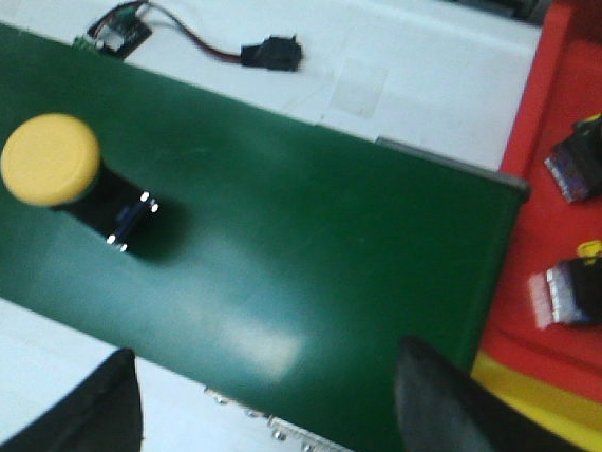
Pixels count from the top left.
Distance from the fingertips to the red tray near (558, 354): 243 millimetres.
